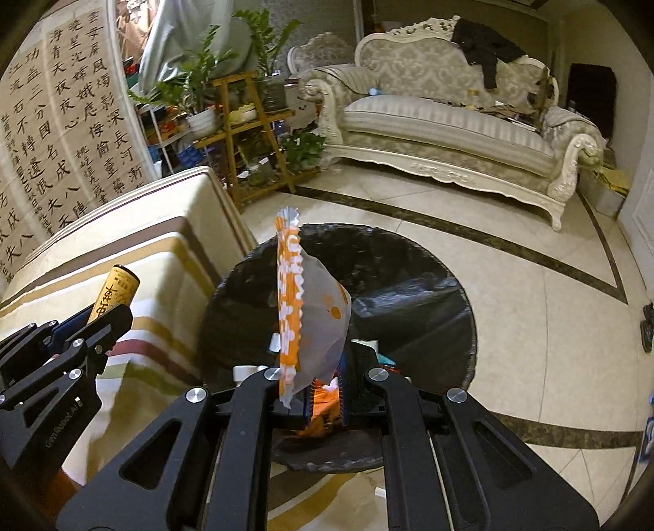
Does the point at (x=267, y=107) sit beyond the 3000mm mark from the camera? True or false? False.
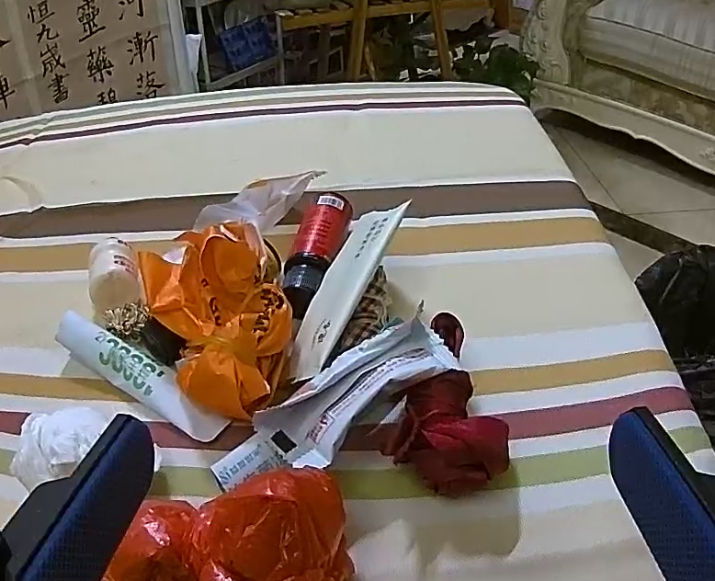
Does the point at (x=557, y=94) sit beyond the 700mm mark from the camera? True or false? True.
